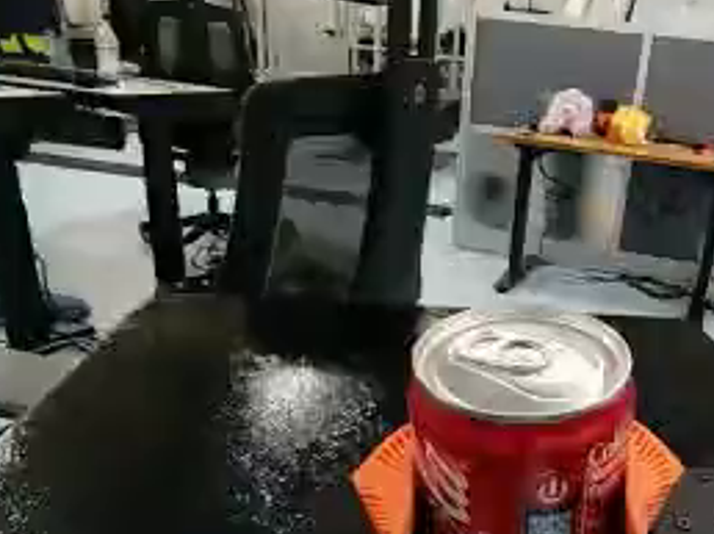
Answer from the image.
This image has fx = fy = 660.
Q: The point at x=624, y=189 or the point at x=690, y=427, which one's closer?
Options: the point at x=624, y=189 | the point at x=690, y=427
A: the point at x=690, y=427
Q: How far away does the point at x=571, y=239 sit from the point where this was shot?
Options: 3.38 meters | 7.23 meters
A: 3.38 meters
Q: So how far away from us is the point at x=374, y=233 in this picture?
Options: 0.48 meters | 0.78 meters
A: 0.78 meters
Q: Say which is nearer to the lens: the point at x=76, y=228 or the point at x=621, y=206.
Options: the point at x=76, y=228 | the point at x=621, y=206
A: the point at x=621, y=206
